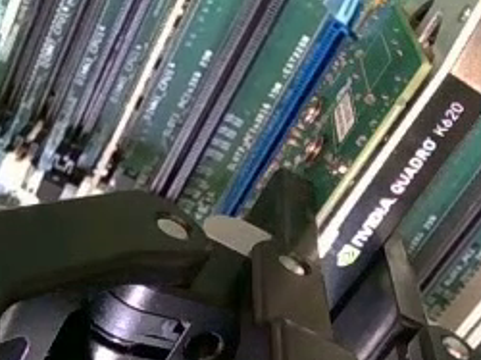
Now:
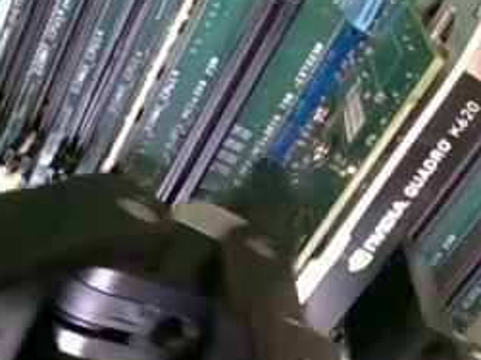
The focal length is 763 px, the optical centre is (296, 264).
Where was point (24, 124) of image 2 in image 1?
[31, 113]
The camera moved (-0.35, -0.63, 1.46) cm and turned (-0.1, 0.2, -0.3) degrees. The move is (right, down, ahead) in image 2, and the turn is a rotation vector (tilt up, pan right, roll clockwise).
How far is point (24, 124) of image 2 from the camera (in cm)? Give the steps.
In image 1: (31, 113)
Lens distortion: small
Corrected for the turn = (31, 113) rotated by (0.1, -0.2, 0.3) degrees = (29, 110)
Parallax in y = 110 - 124 = -14 px
Pixels from centre = 110 - 264 = -154 px
Depth = (focal length × move down - pixels from centre × move ahead) / parallax = (763 × (-0.63) - (-154) × 1.46) / (-14) = (-480.69 - (-224.84)) / (-14) = -255.85 / (-14) = 18.3 cm
